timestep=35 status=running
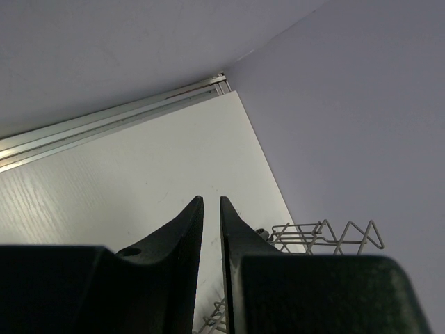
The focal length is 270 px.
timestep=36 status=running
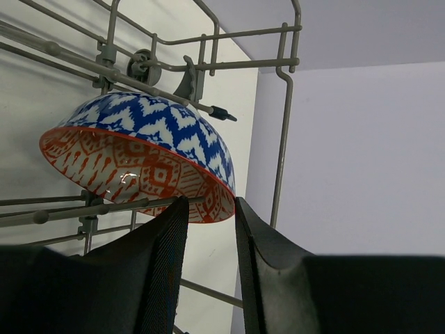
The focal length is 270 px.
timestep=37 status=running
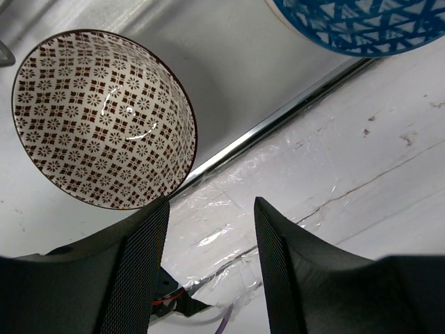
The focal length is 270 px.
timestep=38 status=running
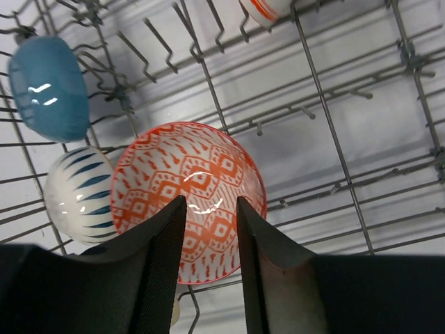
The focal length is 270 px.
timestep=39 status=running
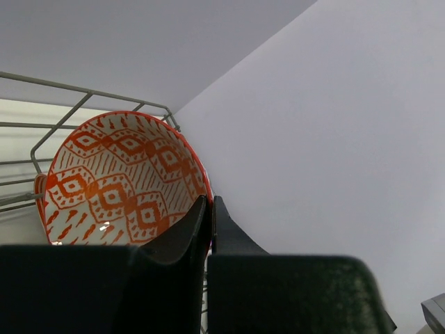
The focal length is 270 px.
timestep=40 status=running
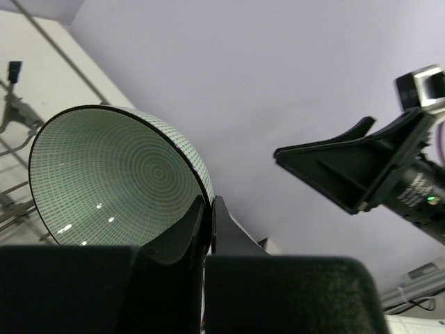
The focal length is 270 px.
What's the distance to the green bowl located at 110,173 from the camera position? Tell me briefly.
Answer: Around 18.9 cm.
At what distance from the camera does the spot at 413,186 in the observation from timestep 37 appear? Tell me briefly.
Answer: Estimated at 24.8 cm.
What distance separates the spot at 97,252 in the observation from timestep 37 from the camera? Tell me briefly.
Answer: Estimated at 7.1 cm.
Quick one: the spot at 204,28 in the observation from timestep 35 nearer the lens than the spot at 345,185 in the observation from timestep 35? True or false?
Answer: true
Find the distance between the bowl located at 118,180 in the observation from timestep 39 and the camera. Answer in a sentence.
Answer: The depth is 19.6 cm.
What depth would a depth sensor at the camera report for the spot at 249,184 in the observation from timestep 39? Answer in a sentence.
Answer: It's roughly 74.7 cm from the lens.
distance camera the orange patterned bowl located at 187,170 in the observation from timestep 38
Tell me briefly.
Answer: 23.7 cm, roughly.
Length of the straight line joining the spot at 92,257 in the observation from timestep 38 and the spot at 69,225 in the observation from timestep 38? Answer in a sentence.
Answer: That's roughly 24.1 cm.
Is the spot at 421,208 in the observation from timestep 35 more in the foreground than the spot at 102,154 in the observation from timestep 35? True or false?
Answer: false
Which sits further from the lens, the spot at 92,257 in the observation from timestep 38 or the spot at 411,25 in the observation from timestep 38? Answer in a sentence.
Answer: The spot at 411,25 in the observation from timestep 38 is the farther one.
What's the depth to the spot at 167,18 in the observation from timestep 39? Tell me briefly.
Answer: Close to 42.4 cm.
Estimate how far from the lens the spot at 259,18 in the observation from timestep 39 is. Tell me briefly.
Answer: About 57.5 cm.
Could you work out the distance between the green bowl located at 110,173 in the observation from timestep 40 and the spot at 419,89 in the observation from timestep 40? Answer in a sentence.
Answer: The distance is about 28.3 cm.
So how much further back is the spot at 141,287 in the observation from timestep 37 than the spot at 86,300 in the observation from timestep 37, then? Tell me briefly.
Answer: Roughly 4.0 cm farther from the camera.
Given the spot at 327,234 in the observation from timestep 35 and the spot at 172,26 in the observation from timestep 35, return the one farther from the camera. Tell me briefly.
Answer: Probably the spot at 327,234 in the observation from timestep 35.
